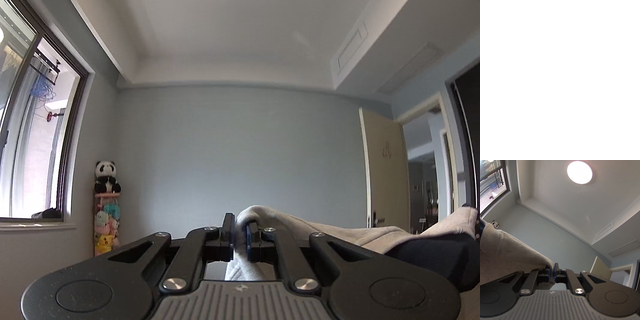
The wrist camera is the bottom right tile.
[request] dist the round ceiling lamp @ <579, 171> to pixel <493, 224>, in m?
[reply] approx 2.161 m
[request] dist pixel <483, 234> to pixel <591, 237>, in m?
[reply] approx 2.511 m
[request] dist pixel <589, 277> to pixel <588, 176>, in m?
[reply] approx 1.644 m
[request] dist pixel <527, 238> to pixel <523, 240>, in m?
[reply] approx 0.099 m
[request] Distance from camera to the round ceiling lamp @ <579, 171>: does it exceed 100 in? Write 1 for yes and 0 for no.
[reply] 0
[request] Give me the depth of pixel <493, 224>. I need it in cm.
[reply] Roughly 175.1 cm from the viewpoint.
